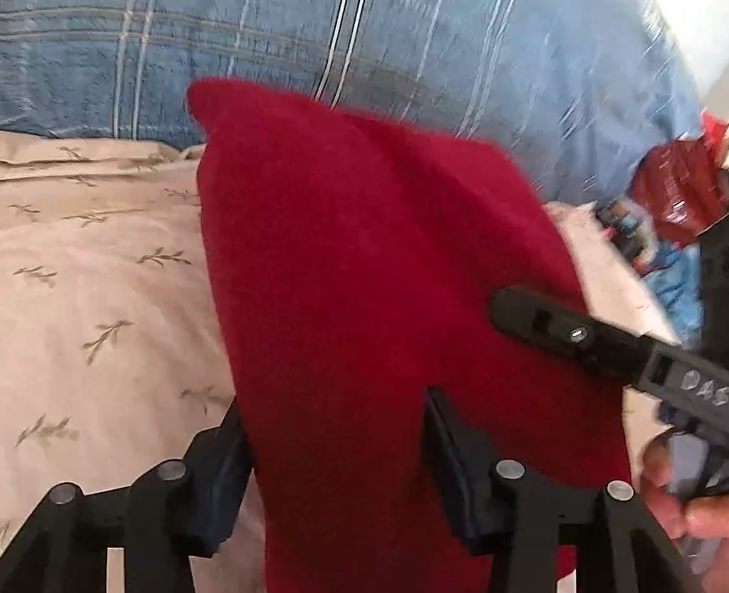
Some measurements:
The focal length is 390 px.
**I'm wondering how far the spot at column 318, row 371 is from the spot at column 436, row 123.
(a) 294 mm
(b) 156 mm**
a

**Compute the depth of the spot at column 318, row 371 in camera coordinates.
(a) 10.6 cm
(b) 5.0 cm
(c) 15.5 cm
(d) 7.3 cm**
a

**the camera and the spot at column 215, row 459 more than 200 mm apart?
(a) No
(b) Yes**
a

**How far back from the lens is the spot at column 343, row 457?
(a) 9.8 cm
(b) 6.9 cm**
a

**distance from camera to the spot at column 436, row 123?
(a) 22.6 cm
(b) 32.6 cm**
b

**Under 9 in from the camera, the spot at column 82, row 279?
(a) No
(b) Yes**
b

